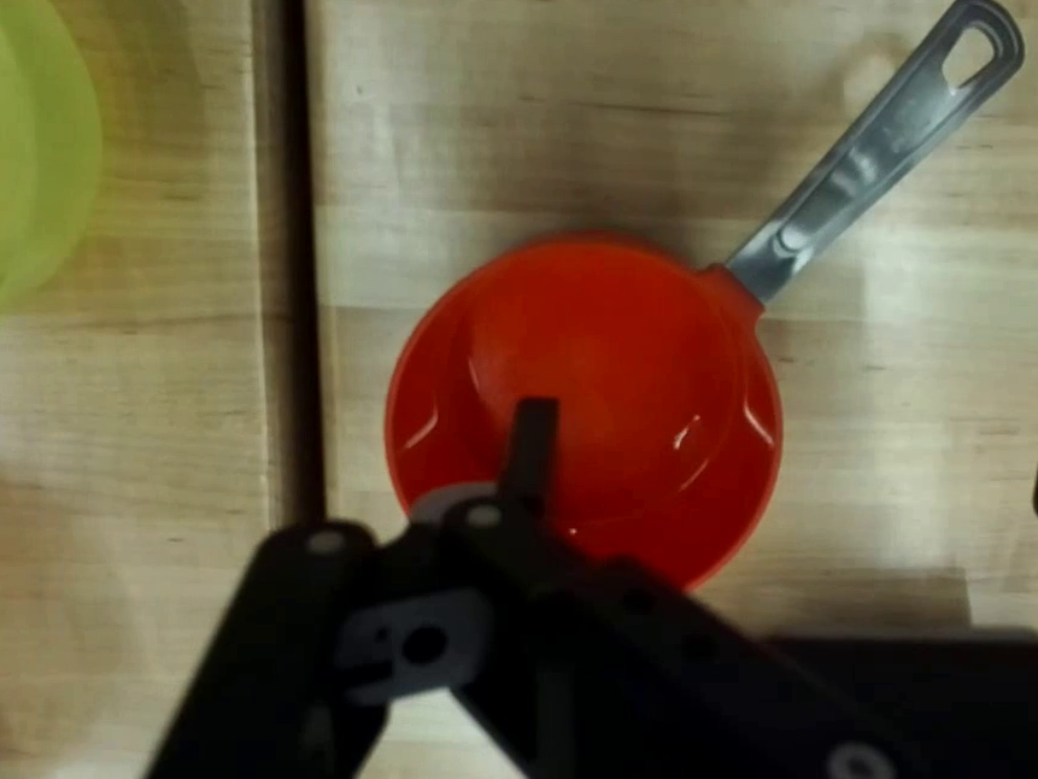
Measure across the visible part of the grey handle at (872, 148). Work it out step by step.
Actual span ≈ 8.0 cm
Edge pixels: (740, 282), (1008, 13)
Span in pixels = √((1008 - 740)² + (282 - 13)²) = 380 px
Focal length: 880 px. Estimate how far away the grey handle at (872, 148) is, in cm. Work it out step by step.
Distance = focal length × actual span / span in pixels = 880 × 8.0 / 380 = 18.5 cm
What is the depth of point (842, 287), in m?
0.238
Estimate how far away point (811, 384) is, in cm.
24.4
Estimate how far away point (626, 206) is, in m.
0.233
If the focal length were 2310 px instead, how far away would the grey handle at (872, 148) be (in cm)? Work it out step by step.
Distance = focal length × actual span / span in pixels = 2310 × 8.0 / 380 = 48.6 cm
